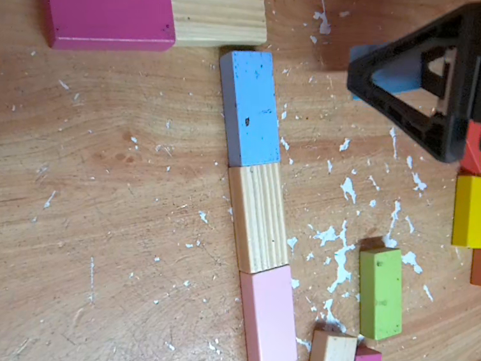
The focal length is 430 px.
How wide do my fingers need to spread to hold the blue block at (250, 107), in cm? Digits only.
3.1
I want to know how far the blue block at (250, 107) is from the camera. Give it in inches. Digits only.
9.7
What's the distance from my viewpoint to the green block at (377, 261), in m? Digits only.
0.311
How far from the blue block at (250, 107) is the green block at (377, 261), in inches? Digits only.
5.7
